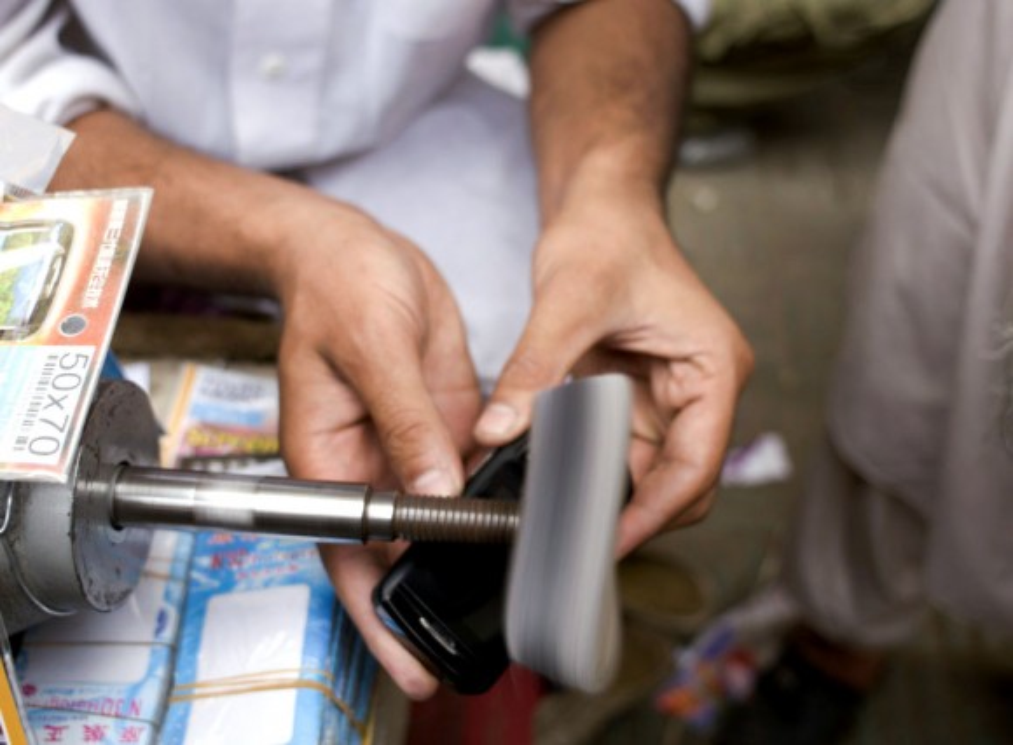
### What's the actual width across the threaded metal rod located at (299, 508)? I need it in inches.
0.8 inches

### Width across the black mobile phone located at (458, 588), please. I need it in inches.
1.8 inches

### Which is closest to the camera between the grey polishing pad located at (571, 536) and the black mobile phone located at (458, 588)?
the grey polishing pad

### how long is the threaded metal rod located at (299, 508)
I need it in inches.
6.2 inches

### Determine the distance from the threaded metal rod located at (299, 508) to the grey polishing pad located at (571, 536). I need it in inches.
4.8 inches

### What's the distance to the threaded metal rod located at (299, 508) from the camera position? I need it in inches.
24.2 inches

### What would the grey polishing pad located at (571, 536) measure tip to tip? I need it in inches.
3.9 inches

